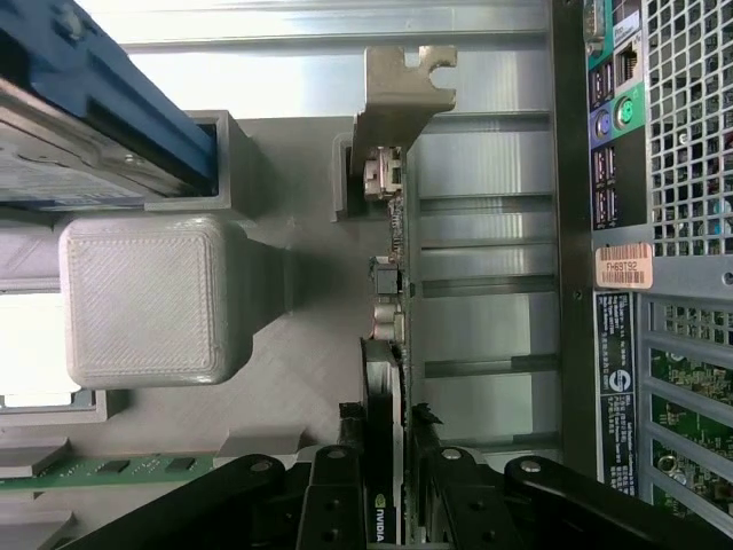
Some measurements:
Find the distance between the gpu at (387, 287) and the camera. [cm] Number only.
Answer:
15.1
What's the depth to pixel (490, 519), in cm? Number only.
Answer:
7.6
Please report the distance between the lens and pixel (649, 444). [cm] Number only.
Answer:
20.1
